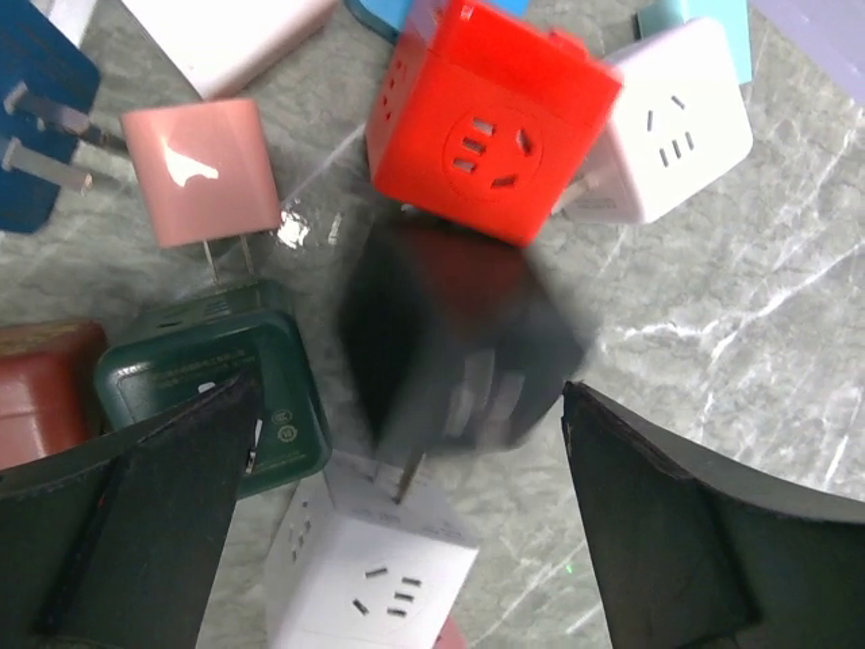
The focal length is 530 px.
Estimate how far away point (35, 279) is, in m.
0.181
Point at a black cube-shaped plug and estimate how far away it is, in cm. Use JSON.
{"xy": [453, 338], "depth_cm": 13.5}
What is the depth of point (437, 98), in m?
0.148
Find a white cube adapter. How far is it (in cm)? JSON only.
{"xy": [372, 575], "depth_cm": 18.1}
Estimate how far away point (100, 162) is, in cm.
18.0
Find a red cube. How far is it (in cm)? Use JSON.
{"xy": [493, 115], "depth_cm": 15.3}
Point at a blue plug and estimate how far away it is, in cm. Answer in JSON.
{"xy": [34, 115], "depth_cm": 14.4}
